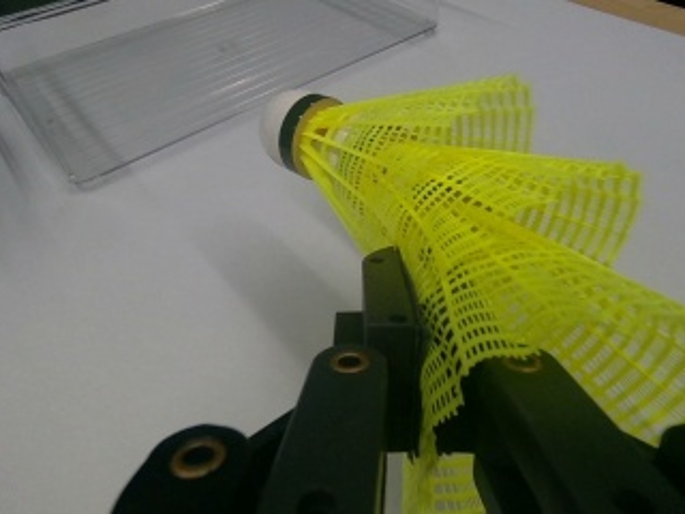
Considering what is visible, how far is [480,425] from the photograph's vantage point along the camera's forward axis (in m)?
0.070

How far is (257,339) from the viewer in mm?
171

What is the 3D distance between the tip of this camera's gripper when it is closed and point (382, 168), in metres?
0.032

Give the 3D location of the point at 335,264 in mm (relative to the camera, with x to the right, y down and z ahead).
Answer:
(-3, 3, 191)

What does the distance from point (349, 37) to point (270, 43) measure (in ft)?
0.181

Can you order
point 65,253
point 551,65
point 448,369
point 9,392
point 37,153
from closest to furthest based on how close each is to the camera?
point 448,369 < point 9,392 < point 65,253 < point 37,153 < point 551,65

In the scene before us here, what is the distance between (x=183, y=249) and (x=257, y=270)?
1.45 inches

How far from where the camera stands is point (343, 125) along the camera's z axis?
0.138 meters

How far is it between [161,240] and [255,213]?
1.66 inches

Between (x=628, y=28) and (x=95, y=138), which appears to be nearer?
(x=95, y=138)

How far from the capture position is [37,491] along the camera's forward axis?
0.469ft

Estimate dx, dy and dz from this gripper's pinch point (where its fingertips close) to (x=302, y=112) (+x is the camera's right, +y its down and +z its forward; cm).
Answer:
(-2.8, -5.2, 3.7)

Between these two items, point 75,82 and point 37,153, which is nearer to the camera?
point 37,153

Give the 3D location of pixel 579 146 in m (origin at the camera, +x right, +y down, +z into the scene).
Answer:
(0.120, -0.056, 0.228)

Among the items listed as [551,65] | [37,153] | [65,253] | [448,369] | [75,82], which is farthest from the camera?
[75,82]

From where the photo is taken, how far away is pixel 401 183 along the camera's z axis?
11.7 centimetres

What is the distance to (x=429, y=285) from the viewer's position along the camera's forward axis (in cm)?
8.7

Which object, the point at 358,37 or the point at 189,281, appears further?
the point at 358,37

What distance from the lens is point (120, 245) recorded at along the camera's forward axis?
0.209 meters

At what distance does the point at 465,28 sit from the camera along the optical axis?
32.1 centimetres

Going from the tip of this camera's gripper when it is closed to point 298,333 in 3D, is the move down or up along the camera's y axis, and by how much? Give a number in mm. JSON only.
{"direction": "down", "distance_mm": 21}

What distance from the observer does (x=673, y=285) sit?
169mm

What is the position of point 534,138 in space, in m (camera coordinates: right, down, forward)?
(0.099, -0.061, 0.234)

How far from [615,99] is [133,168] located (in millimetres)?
265

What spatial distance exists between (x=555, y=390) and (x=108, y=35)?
39.4cm

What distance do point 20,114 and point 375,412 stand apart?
315mm

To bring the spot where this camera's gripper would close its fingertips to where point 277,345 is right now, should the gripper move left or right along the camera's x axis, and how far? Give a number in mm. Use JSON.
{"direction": "left", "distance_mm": 39}
